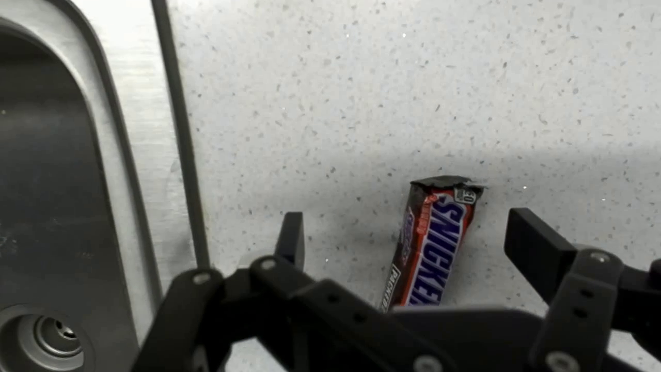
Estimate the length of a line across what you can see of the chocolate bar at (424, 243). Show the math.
Actual size ≈ 3.2 cm
Opposite edges: (398, 237), (457, 252)
Size in pixels = sqrt((457 - 398)^2 + (252 - 237)^2) = 61 px
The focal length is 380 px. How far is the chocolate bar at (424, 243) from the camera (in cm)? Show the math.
Distance = focal length * actual size / size in pixels = 380 * 3.2 / 61 = 19.9 cm
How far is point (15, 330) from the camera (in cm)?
38.8
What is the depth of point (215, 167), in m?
0.20
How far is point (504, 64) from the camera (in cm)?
19.5
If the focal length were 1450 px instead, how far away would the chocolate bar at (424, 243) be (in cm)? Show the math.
Distance = focal length * actual size / size in pixels = 1450 * 3.2 / 61 = 76.1 cm
